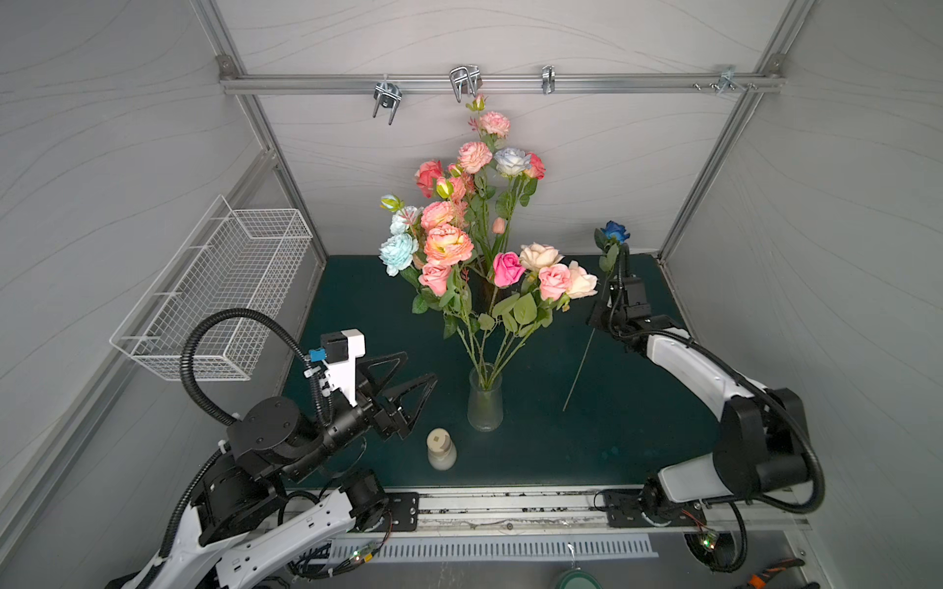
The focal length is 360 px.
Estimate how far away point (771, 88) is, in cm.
81.5
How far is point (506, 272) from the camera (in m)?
0.580
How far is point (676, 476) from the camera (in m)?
0.625
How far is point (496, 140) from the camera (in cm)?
78.7
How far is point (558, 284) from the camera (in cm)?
59.0
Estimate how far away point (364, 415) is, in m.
0.509
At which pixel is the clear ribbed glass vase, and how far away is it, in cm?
(485, 409), 82.5 cm
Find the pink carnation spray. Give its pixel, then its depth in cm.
(462, 184), 80.2 cm
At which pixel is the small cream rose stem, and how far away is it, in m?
(535, 255), 0.649 m
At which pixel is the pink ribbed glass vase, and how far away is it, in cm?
(478, 287), 67.8 cm
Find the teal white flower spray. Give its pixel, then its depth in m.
(398, 253), 0.596 m
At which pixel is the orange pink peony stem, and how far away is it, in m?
(446, 245), 0.558 m
